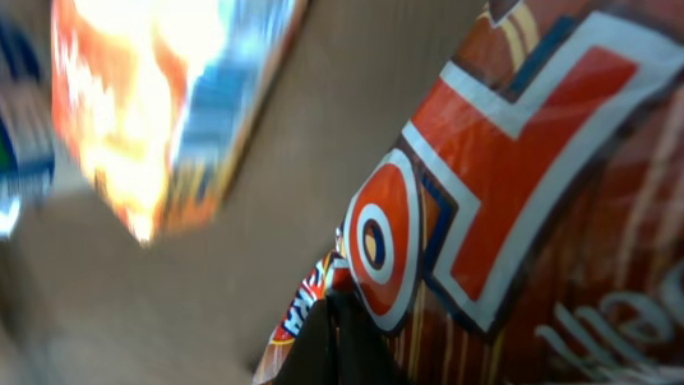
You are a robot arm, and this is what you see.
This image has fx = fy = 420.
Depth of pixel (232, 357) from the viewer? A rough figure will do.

14 centimeters

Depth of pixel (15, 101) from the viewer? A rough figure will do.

11 centimeters

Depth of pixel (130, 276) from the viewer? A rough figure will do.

17 centimeters

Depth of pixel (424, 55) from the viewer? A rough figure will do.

8 centimeters

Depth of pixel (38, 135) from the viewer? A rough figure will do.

12 centimeters

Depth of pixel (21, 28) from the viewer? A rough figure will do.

11 centimeters

